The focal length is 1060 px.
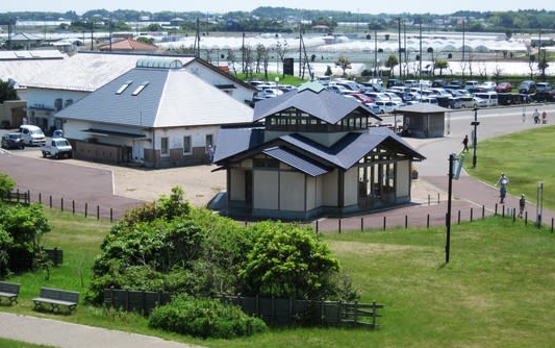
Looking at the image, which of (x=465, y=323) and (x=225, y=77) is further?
(x=225, y=77)

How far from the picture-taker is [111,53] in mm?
76561

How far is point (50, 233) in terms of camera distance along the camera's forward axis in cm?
3814

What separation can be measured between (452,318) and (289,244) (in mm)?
4598

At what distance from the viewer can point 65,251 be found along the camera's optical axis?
34.9m

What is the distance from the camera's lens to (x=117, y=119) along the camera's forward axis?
2328 inches

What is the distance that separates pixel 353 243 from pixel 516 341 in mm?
12539

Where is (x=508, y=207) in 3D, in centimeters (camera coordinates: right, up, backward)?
(979, -143, -4497)

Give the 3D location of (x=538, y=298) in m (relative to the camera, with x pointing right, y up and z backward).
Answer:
(7.24, -3.45, -29.38)

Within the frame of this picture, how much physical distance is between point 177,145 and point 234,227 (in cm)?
2770

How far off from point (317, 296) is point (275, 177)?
16.2m

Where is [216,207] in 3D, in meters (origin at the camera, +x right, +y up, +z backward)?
(-2.59, -1.43, -44.72)

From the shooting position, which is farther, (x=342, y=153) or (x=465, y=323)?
(x=342, y=153)

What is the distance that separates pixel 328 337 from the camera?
82.9ft

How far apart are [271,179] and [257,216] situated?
158cm

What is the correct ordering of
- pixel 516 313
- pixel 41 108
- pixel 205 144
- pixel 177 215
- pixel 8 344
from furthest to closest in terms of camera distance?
pixel 41 108 → pixel 205 144 → pixel 177 215 → pixel 516 313 → pixel 8 344

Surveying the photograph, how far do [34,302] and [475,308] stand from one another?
11535mm

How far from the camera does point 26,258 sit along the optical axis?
104 feet

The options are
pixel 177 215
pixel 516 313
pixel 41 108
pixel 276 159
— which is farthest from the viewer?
pixel 41 108

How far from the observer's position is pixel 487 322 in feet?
88.1

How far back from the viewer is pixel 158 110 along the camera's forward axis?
191 feet

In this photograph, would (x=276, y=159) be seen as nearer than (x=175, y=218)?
No

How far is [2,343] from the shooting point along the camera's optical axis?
23.0 metres
